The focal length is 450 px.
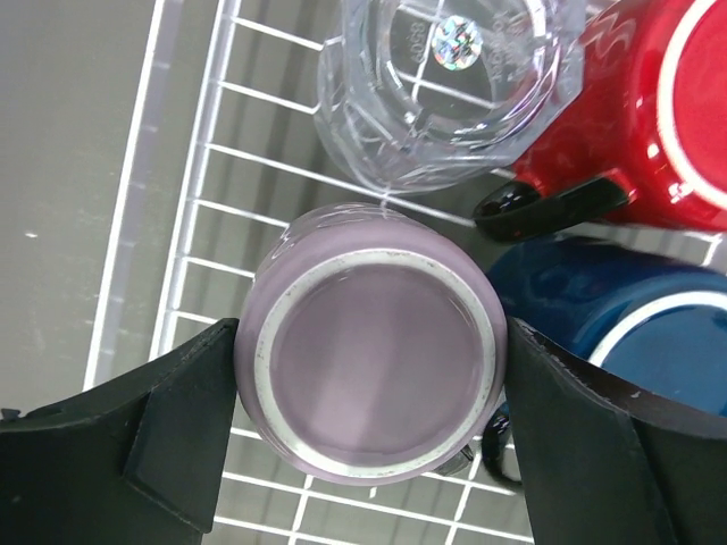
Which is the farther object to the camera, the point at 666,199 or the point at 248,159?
the point at 248,159

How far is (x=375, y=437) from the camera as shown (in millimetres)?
133

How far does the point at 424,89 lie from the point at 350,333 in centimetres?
16.4

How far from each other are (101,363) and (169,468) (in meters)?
0.20

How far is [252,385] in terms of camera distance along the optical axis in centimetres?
12.5

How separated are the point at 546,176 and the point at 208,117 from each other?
0.17 meters

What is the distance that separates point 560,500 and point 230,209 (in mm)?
206

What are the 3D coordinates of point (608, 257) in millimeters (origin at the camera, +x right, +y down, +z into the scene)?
(85, -6, 157)

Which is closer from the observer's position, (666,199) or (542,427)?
(542,427)

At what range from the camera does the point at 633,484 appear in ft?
0.21

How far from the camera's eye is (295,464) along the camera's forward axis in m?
0.13

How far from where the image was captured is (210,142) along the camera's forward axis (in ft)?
0.78

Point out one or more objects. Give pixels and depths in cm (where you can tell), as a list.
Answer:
- red mug (648, 125): 12.3 cm
- dark blue mug (613, 302): 13.5 cm
- upside-down mauve-pink mug (376, 352): 12.9 cm
- clear glass tumbler (439, 84)

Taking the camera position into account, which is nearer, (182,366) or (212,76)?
(182,366)

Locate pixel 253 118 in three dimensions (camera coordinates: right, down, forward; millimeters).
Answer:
(-62, -83, 236)

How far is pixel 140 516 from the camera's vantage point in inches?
3.29

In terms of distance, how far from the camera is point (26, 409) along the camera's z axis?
0.26m

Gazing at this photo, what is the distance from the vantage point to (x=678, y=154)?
0.405 ft
